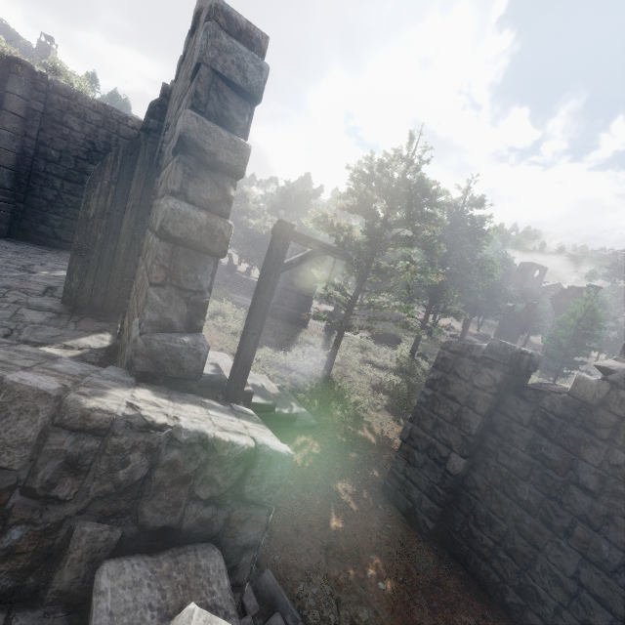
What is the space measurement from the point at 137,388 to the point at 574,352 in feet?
95.3

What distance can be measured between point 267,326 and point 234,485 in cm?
1517

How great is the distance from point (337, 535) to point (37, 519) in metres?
4.92

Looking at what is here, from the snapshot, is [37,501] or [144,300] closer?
[37,501]

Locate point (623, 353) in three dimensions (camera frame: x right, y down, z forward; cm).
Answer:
(1426, 186, 1433)

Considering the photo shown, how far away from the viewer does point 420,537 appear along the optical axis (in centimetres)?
618

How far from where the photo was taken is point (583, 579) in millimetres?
4582

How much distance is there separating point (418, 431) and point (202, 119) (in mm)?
6615

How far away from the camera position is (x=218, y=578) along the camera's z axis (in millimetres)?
2049

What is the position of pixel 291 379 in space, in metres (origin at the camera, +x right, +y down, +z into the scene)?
(-0.76, 2.43, 11.34)

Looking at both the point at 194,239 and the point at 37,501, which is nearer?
the point at 37,501

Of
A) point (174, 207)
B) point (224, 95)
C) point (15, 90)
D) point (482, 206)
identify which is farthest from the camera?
point (482, 206)

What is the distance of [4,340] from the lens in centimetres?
276

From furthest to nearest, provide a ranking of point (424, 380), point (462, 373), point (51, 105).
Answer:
point (424, 380)
point (51, 105)
point (462, 373)

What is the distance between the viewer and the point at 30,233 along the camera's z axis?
12.2 meters

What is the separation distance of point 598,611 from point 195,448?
624cm

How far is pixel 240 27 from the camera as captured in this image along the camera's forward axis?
3750 mm

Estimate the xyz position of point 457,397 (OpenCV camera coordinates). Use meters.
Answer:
(2.86, 1.68, 6.15)

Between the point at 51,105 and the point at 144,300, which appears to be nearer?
the point at 144,300

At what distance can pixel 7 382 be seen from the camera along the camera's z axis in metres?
1.83

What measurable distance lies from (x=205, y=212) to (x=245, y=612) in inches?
184

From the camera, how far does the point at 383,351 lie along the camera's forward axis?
2108 centimetres

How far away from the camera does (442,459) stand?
6.12 meters
